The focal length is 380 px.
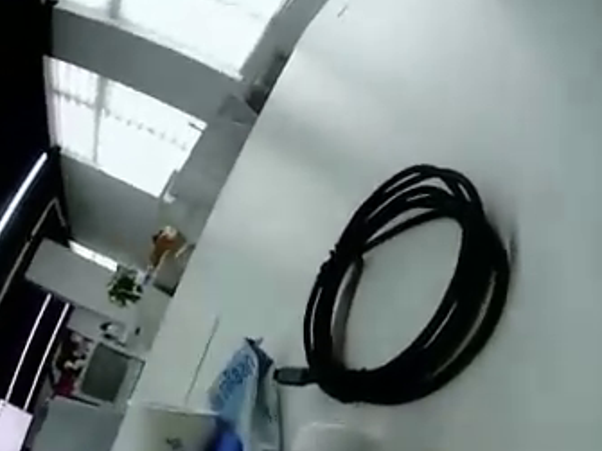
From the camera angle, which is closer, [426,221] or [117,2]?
[426,221]

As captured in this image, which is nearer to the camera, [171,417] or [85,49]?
[171,417]

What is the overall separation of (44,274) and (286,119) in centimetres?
573.1

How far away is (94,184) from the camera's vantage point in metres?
4.701

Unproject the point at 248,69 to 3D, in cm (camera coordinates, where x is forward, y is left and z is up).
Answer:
(261.1, 33.5, 115.7)

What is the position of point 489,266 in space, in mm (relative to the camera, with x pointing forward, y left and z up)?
(139, -76, -13)

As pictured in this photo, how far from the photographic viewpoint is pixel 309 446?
0.114m

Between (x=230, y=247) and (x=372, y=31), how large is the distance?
0.422m

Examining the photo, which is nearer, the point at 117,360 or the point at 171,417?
the point at 171,417

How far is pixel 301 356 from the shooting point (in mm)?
243

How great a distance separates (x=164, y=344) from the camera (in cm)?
77.8

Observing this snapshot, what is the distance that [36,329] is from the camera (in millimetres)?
4573

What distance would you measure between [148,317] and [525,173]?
130.21 inches

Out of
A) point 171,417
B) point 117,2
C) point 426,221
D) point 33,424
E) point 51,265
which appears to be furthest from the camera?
point 51,265

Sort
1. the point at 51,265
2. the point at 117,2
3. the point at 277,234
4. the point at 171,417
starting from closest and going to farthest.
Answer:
the point at 171,417, the point at 277,234, the point at 117,2, the point at 51,265

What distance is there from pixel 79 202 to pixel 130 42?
347.4 centimetres

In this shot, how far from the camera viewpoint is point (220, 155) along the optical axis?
191.1cm

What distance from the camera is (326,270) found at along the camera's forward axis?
0.772 feet

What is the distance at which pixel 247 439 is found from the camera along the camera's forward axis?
19.9 cm

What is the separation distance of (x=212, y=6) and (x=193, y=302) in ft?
7.344

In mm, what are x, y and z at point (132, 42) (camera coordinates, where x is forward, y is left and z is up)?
(2564, 1233, 1524)

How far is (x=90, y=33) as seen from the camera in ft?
8.256

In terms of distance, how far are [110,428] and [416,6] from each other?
157.4cm
